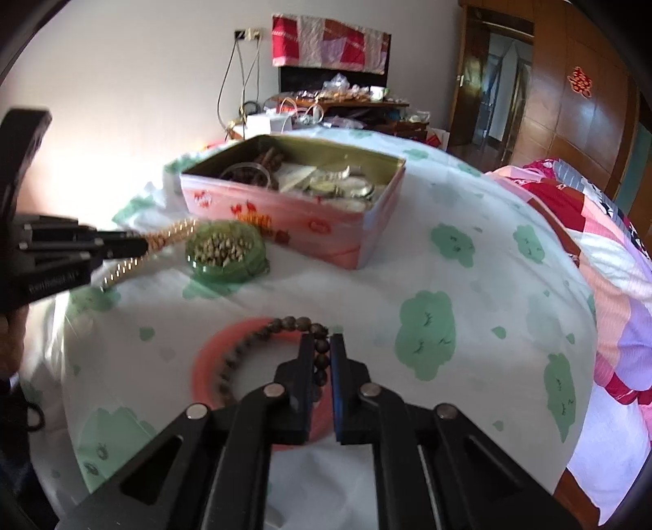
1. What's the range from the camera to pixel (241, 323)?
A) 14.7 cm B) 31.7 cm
A
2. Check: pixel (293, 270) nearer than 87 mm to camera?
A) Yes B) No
B
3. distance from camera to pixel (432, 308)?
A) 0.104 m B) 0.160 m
B
